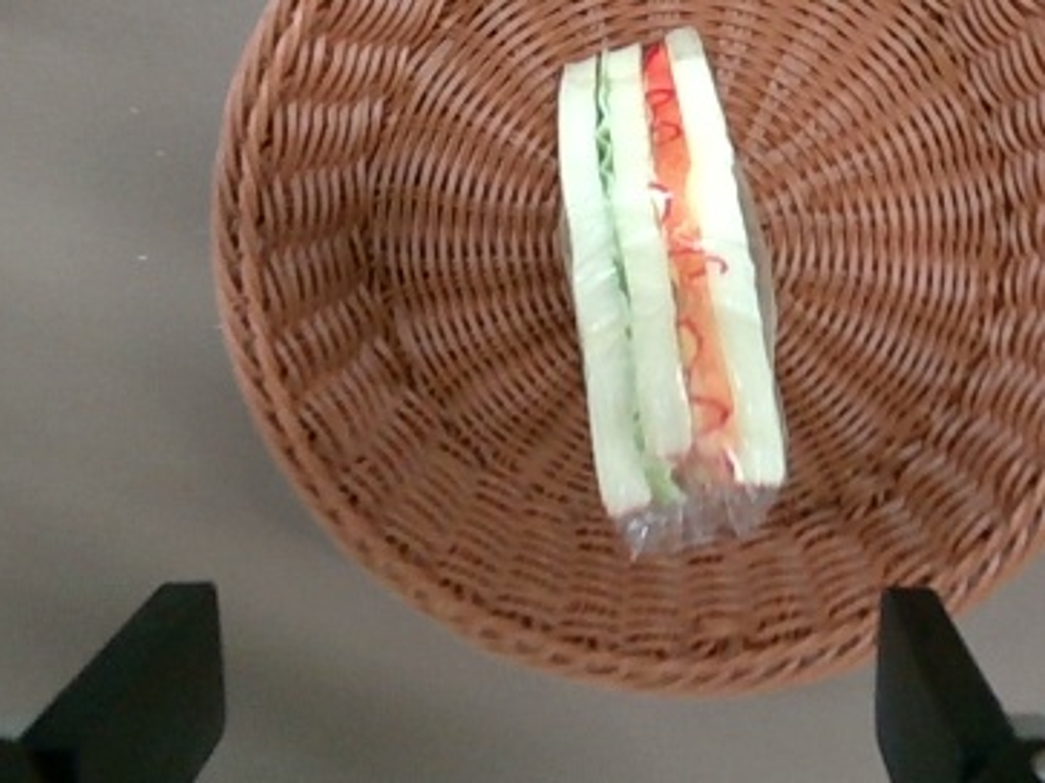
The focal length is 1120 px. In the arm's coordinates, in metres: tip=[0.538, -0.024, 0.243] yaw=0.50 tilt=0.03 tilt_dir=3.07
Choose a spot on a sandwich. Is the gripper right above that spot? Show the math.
Sandwich: at (669, 295)
Going straight down, the gripper lands at: (603, 371)
Offset right in the image ≈ 0.018 m
Offset up in the image ≈ 0.018 m
Image right, in the arm's axes = (cos(yaw), sin(yaw)) = (cos(0.50), sin(0.50)) = (0.878, 0.479)
Image up, in the arm's axes = (-sin(yaw), cos(yaw)) = (-0.479, 0.878)
Move = offset right × image right + offset up × image up = 0.018 × (0.878, 0.479) + 0.018 × (-0.479, 0.878) = (0.007, 0.024) m
Target = tip + move = (0.538, -0.024) + (0.007, 0.024) = (0.545, 0.000) m
Distance to move = √(0.007² + 0.024²) = 0.025 m
Lined up (within 0.02 m)? 0.025 ≥ 0.02, so no
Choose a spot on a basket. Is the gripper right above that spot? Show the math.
Basket: at (980, 116)
Going straight down, the gripper lands at: (603, 371)
Offset right in the image ≈ 0.123 m
Offset up in the image ≈ 0.060 m
Image right, in the arm's axes = (cos(yaw), sin(yaw)) = (cos(0.50), sin(0.50)) = (0.878, 0.479)
Image up, in the arm's axes = (-sin(yaw), cos(yaw)) = (-0.479, 0.878)
Move = offset right × image right + offset up × image up = 0.123 × (0.878, 0.479) + 0.060 × (-0.479, 0.878) = (0.079, 0.112) m
Target = tip + move = (0.538, -0.024) + (0.079, 0.112) = (0.617, 0.088) m
Distance to move = √(0.079² + 0.112²) = 0.137 m
Lined up (within 0.02 m)? 0.137 ≥ 0.02, so no
